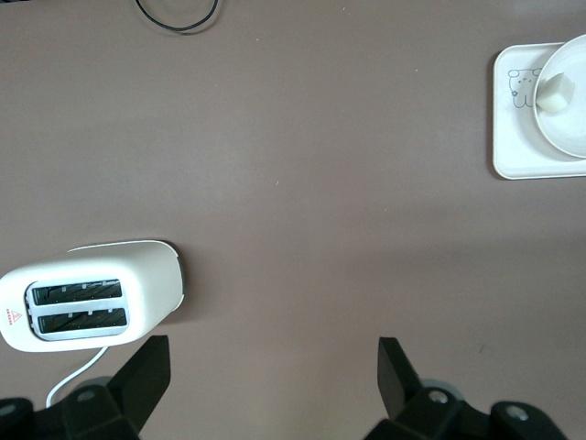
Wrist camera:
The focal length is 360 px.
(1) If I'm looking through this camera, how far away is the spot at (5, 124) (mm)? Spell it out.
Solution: six hundred thirty millimetres
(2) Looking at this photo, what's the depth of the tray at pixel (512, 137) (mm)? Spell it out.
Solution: six hundred seven millimetres
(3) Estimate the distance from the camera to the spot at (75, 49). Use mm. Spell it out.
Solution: six hundred thirteen millimetres
